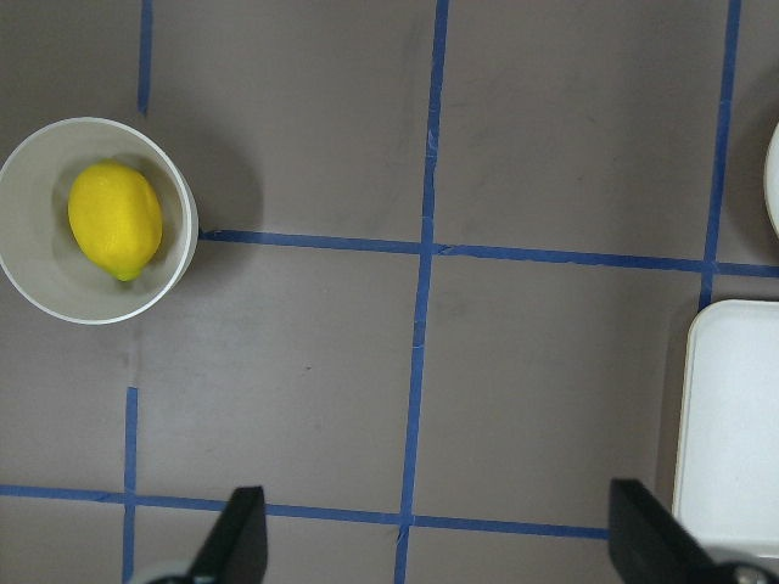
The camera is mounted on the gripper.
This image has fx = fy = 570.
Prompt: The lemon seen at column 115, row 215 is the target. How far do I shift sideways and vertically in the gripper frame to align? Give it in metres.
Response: Left: 0.221 metres / up: 0.085 metres

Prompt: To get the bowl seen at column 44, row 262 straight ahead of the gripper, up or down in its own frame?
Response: Up

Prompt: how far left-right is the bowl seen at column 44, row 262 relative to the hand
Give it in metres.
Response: Left: 0.286 metres

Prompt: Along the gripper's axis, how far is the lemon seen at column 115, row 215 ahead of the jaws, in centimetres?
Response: About 27.5 centimetres

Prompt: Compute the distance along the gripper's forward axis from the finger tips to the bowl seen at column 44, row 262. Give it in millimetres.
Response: About 290 millimetres

